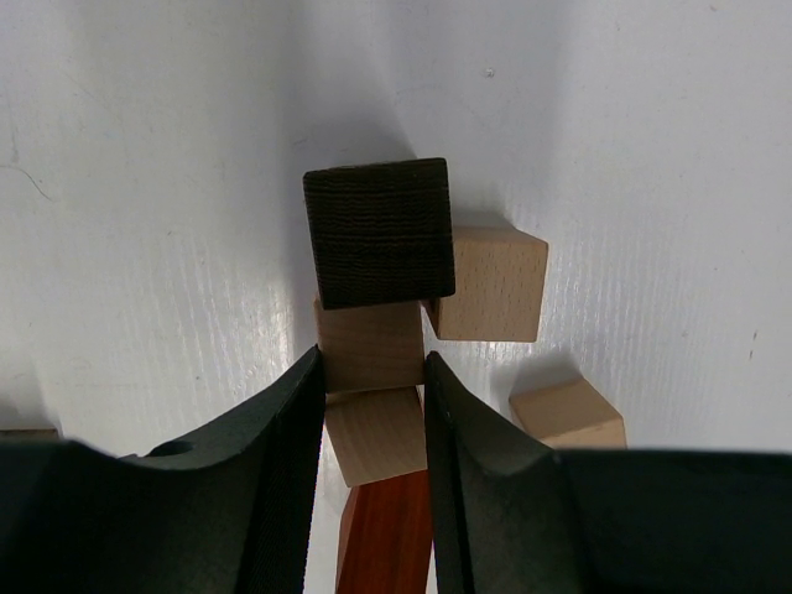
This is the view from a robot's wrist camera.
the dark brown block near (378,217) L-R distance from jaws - right 0.3 cm
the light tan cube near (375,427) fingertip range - 2.1 cm
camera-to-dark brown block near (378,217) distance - 10.0 cm
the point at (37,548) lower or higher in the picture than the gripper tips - lower
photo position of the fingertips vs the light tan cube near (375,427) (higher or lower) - higher
